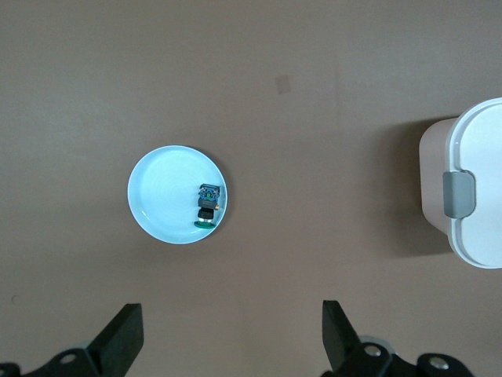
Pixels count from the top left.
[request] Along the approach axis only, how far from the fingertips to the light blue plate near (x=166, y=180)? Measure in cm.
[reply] 41.0 centimeters
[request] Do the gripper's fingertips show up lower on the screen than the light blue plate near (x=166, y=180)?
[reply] yes
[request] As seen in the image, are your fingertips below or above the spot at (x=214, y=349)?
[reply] above
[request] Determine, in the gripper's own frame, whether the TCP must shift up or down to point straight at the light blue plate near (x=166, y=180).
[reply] up
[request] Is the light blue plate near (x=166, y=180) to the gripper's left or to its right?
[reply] left
